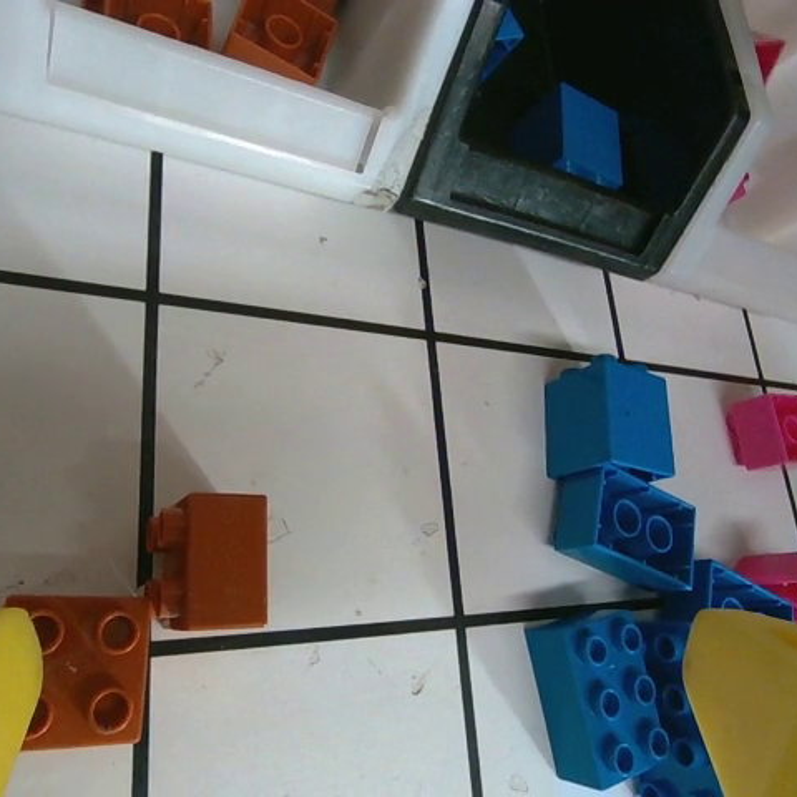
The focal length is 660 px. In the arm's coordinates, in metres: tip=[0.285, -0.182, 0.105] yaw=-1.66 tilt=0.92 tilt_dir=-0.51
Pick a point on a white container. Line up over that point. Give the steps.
White container: pixel (60, 65)
Spot straight below the gripper: (220, 640)
Error right in the picture ~ -0.054 m
Error up in the picture ~ 0.137 m
Picture right, in the arm's axes = (cos(yaw), sin(yaw)) = (cos(-1.66), sin(-1.66)) = (-0.089, -0.996)
Picture up, in the arm's axes = (-sin(yaw), cos(yaw)) = (0.996, -0.089)
Move = error right * picture right + error up * picture up = -0.054 * (-0.089, -0.996) + 0.137 * (0.996, -0.089) = (0.141, 0.042) m
New position = tip + move = (0.285, -0.182) + (0.141, 0.042) = (0.426, -0.140) m
Length of the move = sqrt(0.141**2 + 0.042**2) = 0.147 m
Lined up already (within 0.02 m)? 0.147 >= 0.02, so no
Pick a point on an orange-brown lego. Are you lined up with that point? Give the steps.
Orange-brown lego: pixel (93, 638)
Spot straight below the gripper: (220, 640)
Error right in the picture ~ -0.026 m
Error up in the picture ~ 0.001 m
Picture right, in the arm's axes = (cos(yaw), sin(yaw)) = (cos(-1.66), sin(-1.66)) = (-0.089, -0.996)
Picture up, in the arm's axes = (-sin(yaw), cos(yaw)) = (0.996, -0.089)
Move = error right * picture right + error up * picture up = -0.026 * (-0.089, -0.996) + 0.001 * (0.996, -0.089) = (0.003, 0.026) m
New position = tip + move = (0.285, -0.182) + (0.003, 0.026) = (0.288, -0.156) m
Length of the move = sqrt(0.003**2 + 0.026**2) = 0.026 m
Lined up (within 0.02 m)? 0.026 >= 0.02, so no
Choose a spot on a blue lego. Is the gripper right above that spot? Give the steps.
Blue lego: pixel (595, 688)
Spot straight below the gripper: (220, 640)
Error right in the picture ~ 0.126 m
Error up in the picture ~ -0.014 m
Picture right, in the arm's axes = (cos(yaw), sin(yaw)) = (cos(-1.66), sin(-1.66)) = (-0.089, -0.996)
Picture up, in the arm's axes = (-sin(yaw), cos(yaw)) = (0.996, -0.089)
Move = error right * picture right + error up * picture up = 0.126 * (-0.089, -0.996) + (-0.014) * (0.996, -0.089) = (-0.025, -0.124) m
New position = tip + move = (0.285, -0.182) + (-0.025, -0.124) = (0.260, -0.306) m
Length of the move = sqrt((-0.025)**2 + (-0.124)**2) = 0.126 m
Lined up (within 0.02 m)? 0.126 >= 0.02, so no
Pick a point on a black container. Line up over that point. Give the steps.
Black container: pixel (658, 58)
Spot straight below the gripper: (220, 640)
Error right in the picture ~ 0.155 m
Error up in the picture ~ 0.223 m
Picture right, in the arm's axes = (cos(yaw), sin(yaw)) = (cos(-1.66), sin(-1.66)) = (-0.089, -0.996)
Picture up, in the arm's axes = (-sin(yaw), cos(yaw)) = (0.996, -0.089)
Move = error right * picture right + error up * picture up = 0.155 * (-0.089, -0.996) + 0.223 * (0.996, -0.089) = (0.208, -0.174) m
New position = tip + move = (0.285, -0.182) + (0.208, -0.174) = (0.493, -0.356) m
Length of the move = sqrt(0.208**2 + (-0.174)**2) = 0.271 m
Lined up already (within 0.02 m)? 0.271 >= 0.02, so no
